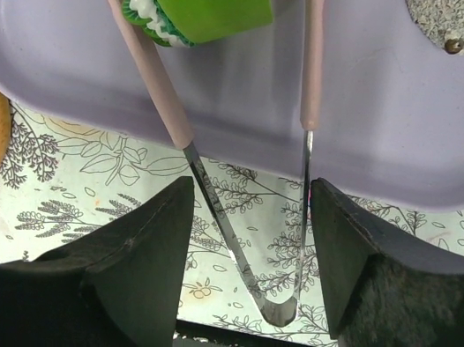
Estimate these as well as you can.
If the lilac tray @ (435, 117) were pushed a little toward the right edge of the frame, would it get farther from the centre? Yes
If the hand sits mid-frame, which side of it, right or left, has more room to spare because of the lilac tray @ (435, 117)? Left
